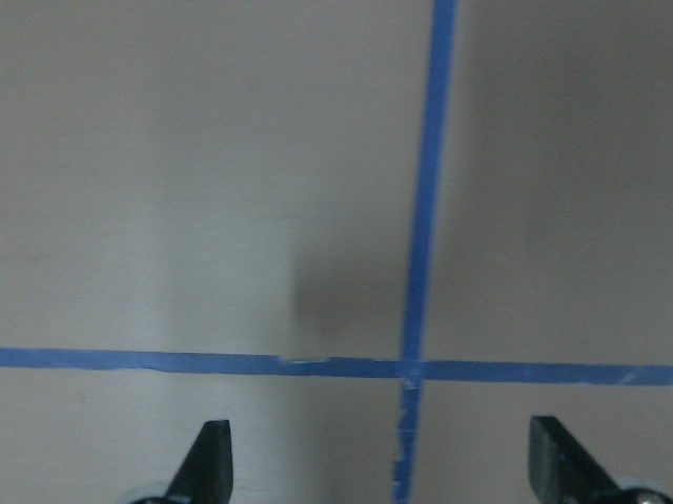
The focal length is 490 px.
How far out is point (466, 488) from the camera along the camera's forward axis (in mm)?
243

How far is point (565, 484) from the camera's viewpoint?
0.400ft

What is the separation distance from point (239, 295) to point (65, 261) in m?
0.084

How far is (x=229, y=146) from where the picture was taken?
8.79 inches

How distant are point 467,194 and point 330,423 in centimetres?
12.9

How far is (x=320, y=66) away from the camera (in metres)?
0.217

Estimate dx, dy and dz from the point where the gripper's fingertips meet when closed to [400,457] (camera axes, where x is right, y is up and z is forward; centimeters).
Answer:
(1.8, -4.3, 8.1)

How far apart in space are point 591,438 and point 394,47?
8.18 inches

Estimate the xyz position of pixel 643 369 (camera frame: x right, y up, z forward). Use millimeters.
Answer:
(145, -55, 232)

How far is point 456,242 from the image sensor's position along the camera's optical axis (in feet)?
0.743

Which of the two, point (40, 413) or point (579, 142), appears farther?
point (40, 413)

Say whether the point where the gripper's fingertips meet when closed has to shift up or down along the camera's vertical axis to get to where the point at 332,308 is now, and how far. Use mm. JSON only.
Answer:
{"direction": "up", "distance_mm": 32}

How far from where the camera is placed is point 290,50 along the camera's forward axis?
21.7cm

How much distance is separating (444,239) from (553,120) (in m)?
0.072

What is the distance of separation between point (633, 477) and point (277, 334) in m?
0.190

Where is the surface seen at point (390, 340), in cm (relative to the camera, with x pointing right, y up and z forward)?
(2.5, -4.2, 23.4)

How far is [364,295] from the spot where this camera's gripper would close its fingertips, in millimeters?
80

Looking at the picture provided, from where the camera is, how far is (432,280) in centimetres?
22.9

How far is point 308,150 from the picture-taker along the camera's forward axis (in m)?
0.223

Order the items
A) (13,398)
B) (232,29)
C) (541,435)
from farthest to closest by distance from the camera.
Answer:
(13,398) → (232,29) → (541,435)

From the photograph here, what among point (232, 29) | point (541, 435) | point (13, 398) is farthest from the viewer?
point (13, 398)

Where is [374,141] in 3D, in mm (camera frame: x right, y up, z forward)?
(16, 51, 221)

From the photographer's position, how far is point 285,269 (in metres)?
0.230

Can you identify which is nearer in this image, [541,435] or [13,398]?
[541,435]

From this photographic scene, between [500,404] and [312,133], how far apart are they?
0.157 m

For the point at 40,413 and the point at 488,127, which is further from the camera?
the point at 40,413

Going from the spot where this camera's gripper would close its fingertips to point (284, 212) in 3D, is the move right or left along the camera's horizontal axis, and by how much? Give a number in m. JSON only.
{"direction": "left", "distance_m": 0.038}
